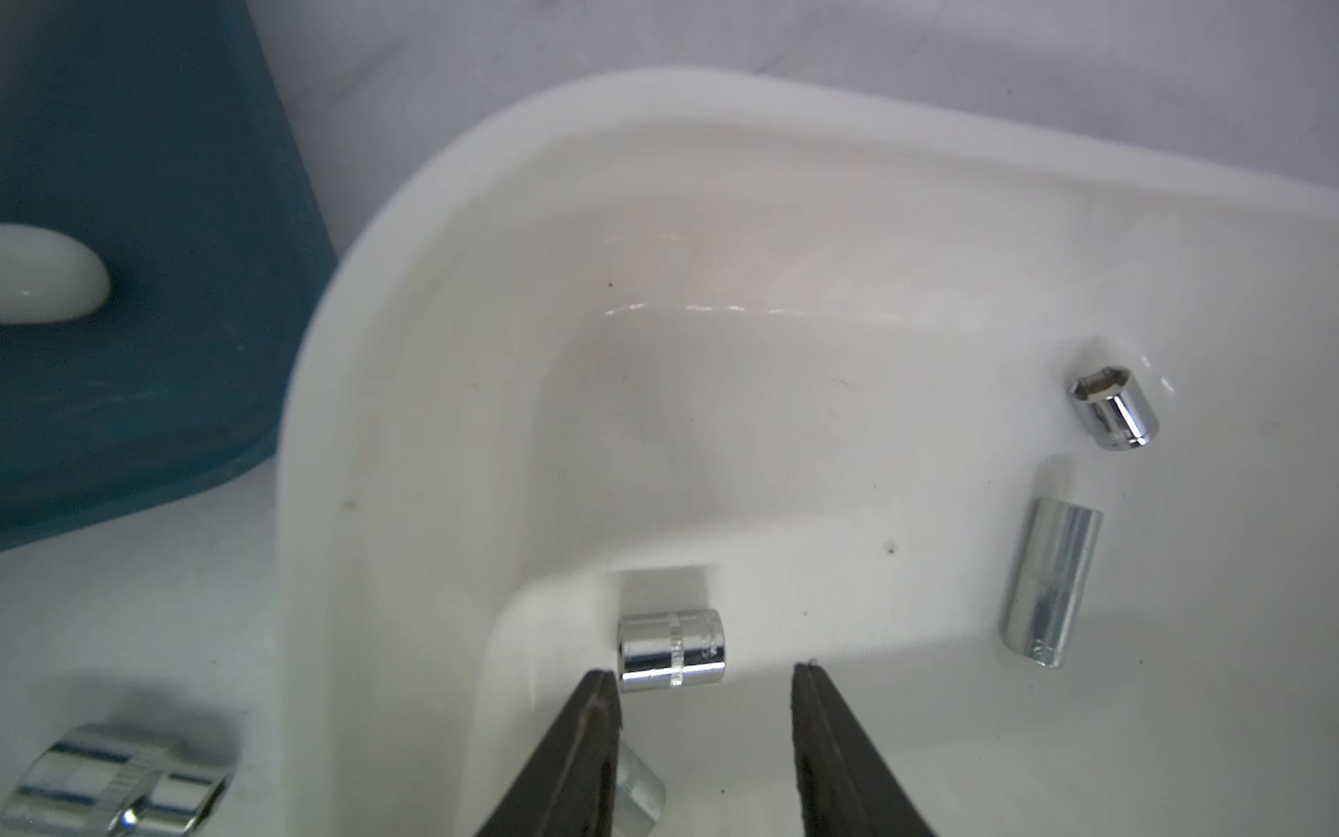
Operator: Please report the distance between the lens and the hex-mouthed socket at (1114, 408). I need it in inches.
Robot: 5.5 inches
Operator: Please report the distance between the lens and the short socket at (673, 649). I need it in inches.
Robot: 4.7 inches
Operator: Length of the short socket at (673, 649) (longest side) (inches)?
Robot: 1.1 inches
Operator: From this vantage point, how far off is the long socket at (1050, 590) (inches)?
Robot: 5.7 inches
